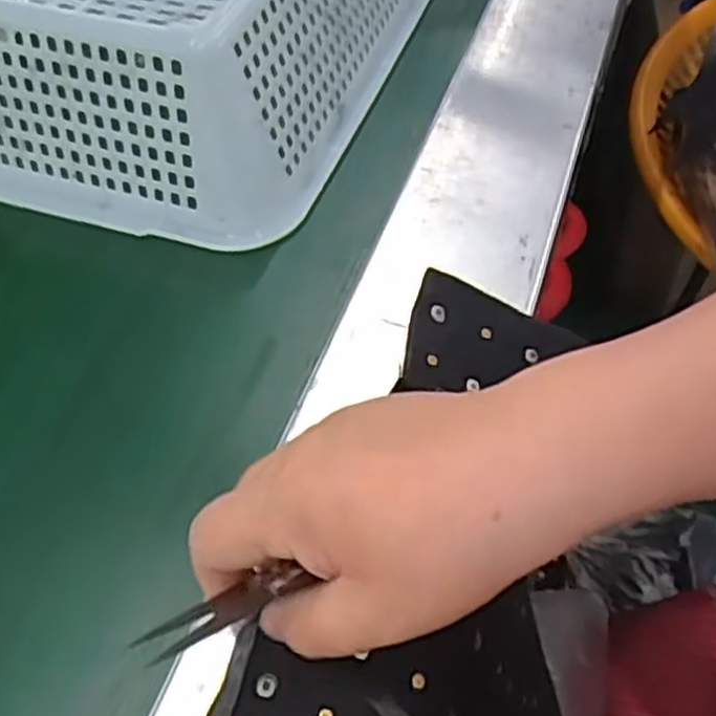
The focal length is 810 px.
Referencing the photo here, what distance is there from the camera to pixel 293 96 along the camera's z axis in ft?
1.51

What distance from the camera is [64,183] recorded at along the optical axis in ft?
1.58

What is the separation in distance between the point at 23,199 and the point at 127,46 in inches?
5.72

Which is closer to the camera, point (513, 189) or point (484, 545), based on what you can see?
point (484, 545)

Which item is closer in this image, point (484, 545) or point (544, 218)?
point (484, 545)

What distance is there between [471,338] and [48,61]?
10.91 inches

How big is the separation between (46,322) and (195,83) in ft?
0.50

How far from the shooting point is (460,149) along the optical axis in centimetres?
44.5

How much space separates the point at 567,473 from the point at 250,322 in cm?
22.8

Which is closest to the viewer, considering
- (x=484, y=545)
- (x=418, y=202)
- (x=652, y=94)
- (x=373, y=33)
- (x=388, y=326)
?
(x=484, y=545)

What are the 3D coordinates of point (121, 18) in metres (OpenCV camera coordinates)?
(-0.125, -0.180, 0.409)

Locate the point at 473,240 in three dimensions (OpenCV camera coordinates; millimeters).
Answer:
(59, -61, 405)

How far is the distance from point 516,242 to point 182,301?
0.18 meters

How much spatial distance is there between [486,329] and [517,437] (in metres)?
0.12

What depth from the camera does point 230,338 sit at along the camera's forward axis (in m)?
0.43

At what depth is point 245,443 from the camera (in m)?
0.40

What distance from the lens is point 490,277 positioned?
38.7cm

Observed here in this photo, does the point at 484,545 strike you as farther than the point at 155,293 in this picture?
No

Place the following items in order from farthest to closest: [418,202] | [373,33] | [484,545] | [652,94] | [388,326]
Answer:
[652,94] > [373,33] > [418,202] > [388,326] > [484,545]

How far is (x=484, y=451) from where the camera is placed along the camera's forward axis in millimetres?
244

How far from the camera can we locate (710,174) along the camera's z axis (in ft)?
1.94

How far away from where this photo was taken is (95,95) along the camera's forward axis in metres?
0.43

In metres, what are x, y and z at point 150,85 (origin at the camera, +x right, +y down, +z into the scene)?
(-0.110, -0.145, 0.416)
